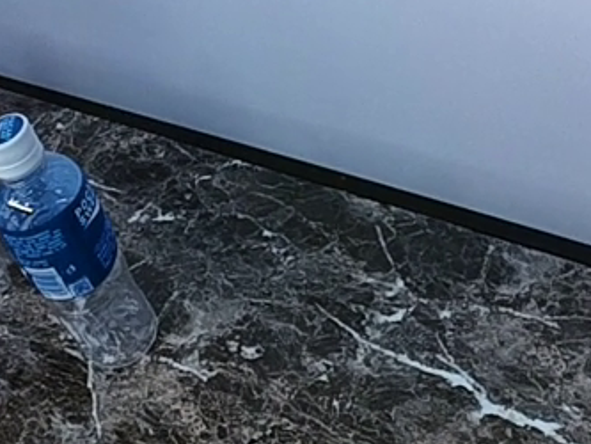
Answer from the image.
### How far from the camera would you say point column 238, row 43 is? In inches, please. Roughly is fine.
about 20 inches

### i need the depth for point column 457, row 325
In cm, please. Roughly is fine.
about 43 centimetres

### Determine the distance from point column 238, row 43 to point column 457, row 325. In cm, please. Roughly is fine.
about 30 centimetres

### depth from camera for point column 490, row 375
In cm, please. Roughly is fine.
about 40 centimetres

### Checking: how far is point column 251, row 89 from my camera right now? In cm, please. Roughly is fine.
about 54 centimetres

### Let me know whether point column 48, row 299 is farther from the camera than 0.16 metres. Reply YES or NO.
YES

